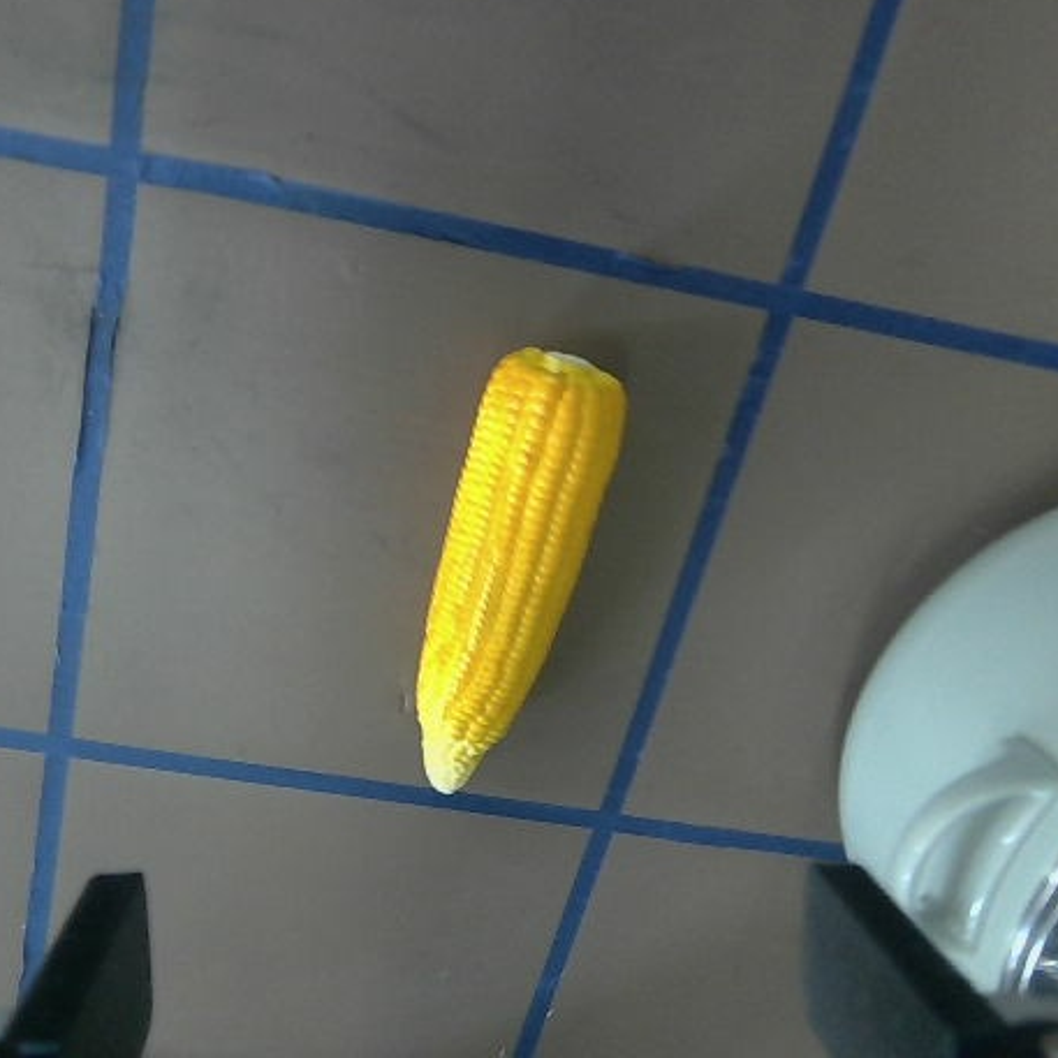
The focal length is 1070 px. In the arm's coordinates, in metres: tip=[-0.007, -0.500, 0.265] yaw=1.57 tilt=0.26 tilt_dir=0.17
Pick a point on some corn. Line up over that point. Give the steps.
Corn: pixel (549, 422)
Where the gripper would land: (383, 411)
Error right in the picture ≈ 0.054 m
Error up in the picture ≈ 0.008 m
Picture right, in the arm's axes = (cos(yaw), sin(yaw)) = (cos(1.57), sin(1.57)) = (0.001, 1.000)
Picture up, in the arm's axes = (-sin(yaw), cos(yaw)) = (-1.000, 0.001)
Move = error right × picture right + error up × picture up = 0.054 × (0.001, 1.000) + 0.008 × (-1.000, 0.001) = (-0.008, 0.054) m
Goal = tip + move = (-0.007, -0.500) + (-0.008, 0.054) = (-0.015, -0.446) m
Length of the move = √((-0.008)² + 0.054²) = 0.055 m
Lined up before moving (within 0.02 m)? 0.055 ≥ 0.02, so no
